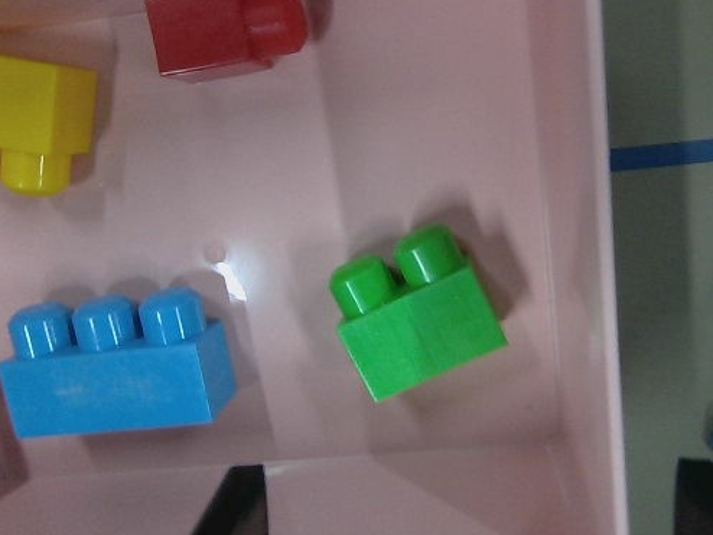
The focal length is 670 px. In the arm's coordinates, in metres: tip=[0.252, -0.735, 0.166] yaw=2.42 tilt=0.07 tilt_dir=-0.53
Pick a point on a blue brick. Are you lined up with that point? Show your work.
Blue brick: pixel (111, 365)
Spot straight below the gripper: (467, 336)
Error right in the picture ≈ -0.155 m
Error up in the picture ≈ -0.013 m
Picture right, in the arm's axes = (cos(yaw), sin(yaw)) = (cos(2.42), sin(2.42)) = (-0.751, 0.661)
Picture up, in the arm's axes = (-sin(yaw), cos(yaw)) = (-0.661, -0.751)
Move = error right × picture right + error up × picture up = -0.155 × (-0.751, 0.661) + (-0.013) × (-0.661, -0.751) = (0.125, -0.093) m
New position = tip + move = (0.252, -0.735) + (0.125, -0.093) = (0.377, -0.828) m
Length of the move = √(0.125² + (-0.093)²) = 0.156 m
Lined up (within 0.02 m)? 0.156 ≥ 0.02, so no
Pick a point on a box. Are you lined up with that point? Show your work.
Box: pixel (440, 98)
Spot straight below the gripper: (467, 336)
Error right in the picture ≈ -0.010 m
Error up in the picture ≈ 0.099 m
Picture right, in the arm's axes = (cos(yaw), sin(yaw)) = (cos(2.42), sin(2.42)) = (-0.751, 0.661)
Picture up, in the arm's axes = (-sin(yaw), cos(yaw)) = (-0.661, -0.751)
Move = error right × picture right + error up × picture up = -0.010 × (-0.751, 0.661) + 0.099 × (-0.661, -0.751) = (-0.058, -0.081) m
New position = tip + move = (0.252, -0.735) + (-0.058, -0.081) = (0.194, -0.816) m
Length of the move = √((-0.058)² + (-0.081)²) = 0.100 m
Lined up (within 0.02 m)? 0.100 ≥ 0.02, so no
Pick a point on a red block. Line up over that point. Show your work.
Red block: pixel (217, 29)
Spot straight below the gripper: (467, 336)
Error right in the picture ≈ -0.093 m
Error up in the picture ≈ 0.126 m
Picture right, in the arm's axes = (cos(yaw), sin(yaw)) = (cos(2.42), sin(2.42)) = (-0.751, 0.661)
Picture up, in the arm's axes = (-sin(yaw), cos(yaw)) = (-0.661, -0.751)
Move = error right × picture right + error up × picture up = -0.093 × (-0.751, 0.661) + 0.126 × (-0.661, -0.751) = (-0.013, -0.156) m
New position = tip + move = (0.252, -0.735) + (-0.013, -0.156) = (0.239, -0.891) m
Length of the move = √((-0.013)² + (-0.156)²) = 0.157 m
Lined up before the move (within 0.02 m)? 0.157 ≥ 0.02, so no
